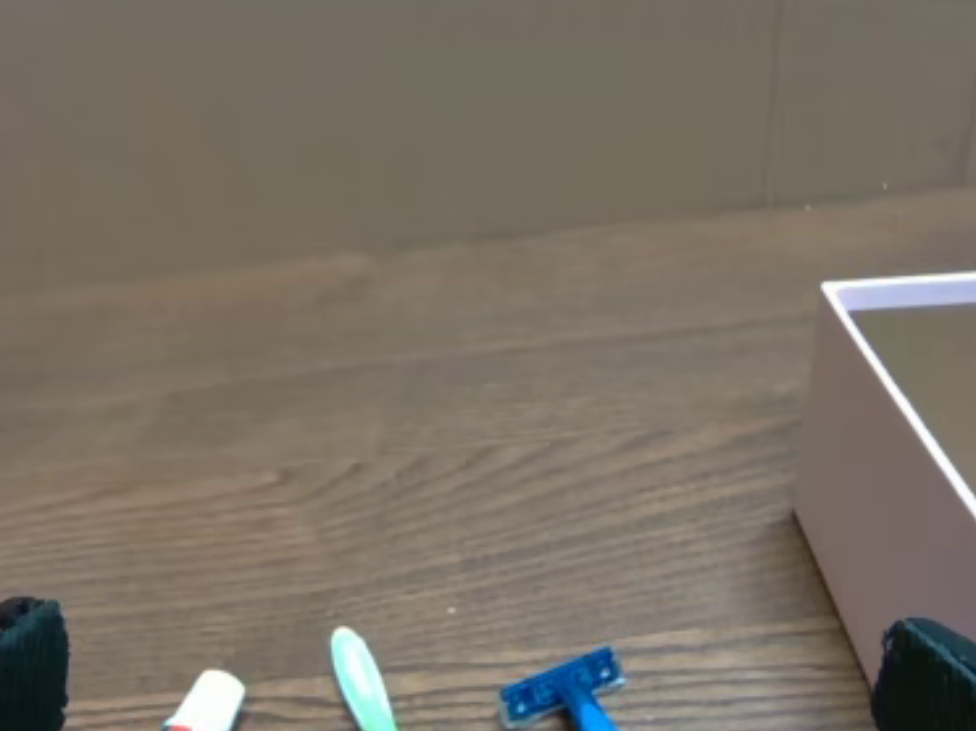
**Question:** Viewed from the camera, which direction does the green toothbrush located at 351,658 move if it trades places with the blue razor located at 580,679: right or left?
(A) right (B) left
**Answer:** A

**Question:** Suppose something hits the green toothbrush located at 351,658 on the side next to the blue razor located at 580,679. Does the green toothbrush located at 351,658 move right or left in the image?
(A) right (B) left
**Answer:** B

